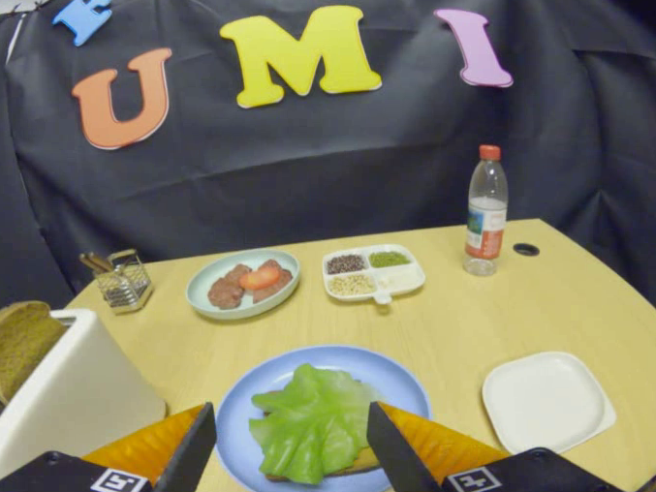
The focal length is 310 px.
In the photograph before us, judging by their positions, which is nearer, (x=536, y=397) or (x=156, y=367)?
(x=536, y=397)

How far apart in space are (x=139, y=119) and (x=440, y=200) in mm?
849

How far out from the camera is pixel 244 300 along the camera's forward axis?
1.645 feet

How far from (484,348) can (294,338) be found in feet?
0.828

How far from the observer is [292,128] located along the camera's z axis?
72.1 cm

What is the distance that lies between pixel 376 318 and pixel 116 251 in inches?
31.10

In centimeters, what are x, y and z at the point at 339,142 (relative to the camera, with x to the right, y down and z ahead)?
(3.3, -29.4, 73.6)

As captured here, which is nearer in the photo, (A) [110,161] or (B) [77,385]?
(B) [77,385]

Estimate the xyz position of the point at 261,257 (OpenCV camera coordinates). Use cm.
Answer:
(-13.4, 2.5, 61.7)

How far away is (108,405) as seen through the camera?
0.180 meters

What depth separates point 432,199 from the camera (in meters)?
0.800

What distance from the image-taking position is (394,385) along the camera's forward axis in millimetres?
282

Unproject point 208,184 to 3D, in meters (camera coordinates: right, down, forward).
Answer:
(-0.302, -0.188, 0.751)

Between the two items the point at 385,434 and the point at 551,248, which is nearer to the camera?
the point at 385,434

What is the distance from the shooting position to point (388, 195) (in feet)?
2.597

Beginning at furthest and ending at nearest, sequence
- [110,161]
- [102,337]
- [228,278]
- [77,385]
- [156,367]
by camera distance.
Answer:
[110,161] > [228,278] > [156,367] > [102,337] > [77,385]

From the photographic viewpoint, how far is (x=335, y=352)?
32.8 cm

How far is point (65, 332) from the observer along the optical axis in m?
0.183

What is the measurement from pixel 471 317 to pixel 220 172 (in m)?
0.672

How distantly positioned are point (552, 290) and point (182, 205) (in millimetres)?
858

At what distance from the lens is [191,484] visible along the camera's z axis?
0.244 feet

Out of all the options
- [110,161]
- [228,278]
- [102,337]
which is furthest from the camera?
[110,161]

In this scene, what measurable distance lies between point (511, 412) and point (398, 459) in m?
0.228
